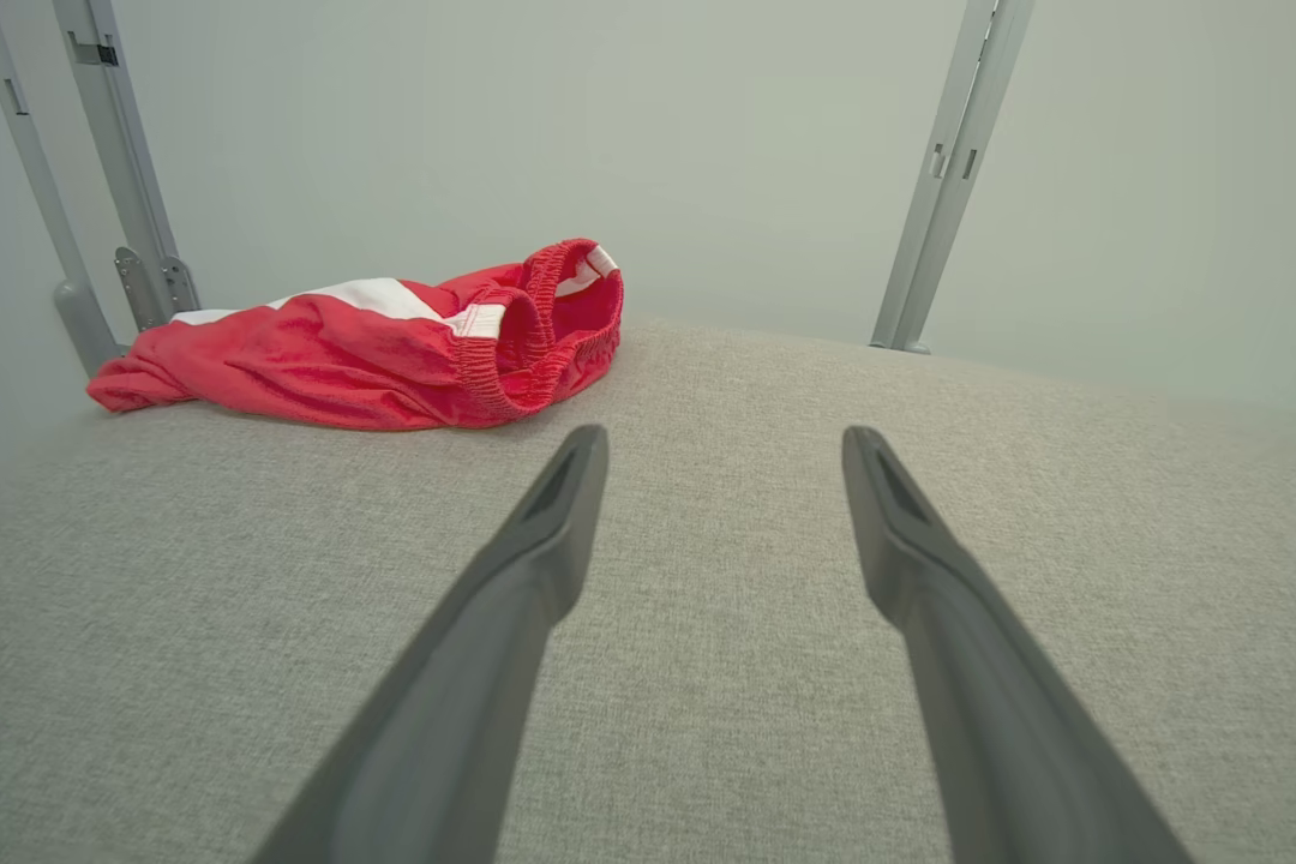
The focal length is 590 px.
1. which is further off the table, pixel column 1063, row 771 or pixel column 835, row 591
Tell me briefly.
It's pixel column 1063, row 771.
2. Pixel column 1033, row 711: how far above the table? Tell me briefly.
It's 0.148 m up.
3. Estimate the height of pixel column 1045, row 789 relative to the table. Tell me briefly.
It's 0.148 m up.
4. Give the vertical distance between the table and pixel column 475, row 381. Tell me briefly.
It's 0.036 m up.
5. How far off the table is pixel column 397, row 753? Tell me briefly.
It's 0.140 m up.
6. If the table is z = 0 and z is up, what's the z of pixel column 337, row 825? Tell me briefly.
Its height is 0.140 m.
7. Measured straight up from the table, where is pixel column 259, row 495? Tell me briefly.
It's 0.000 m up.
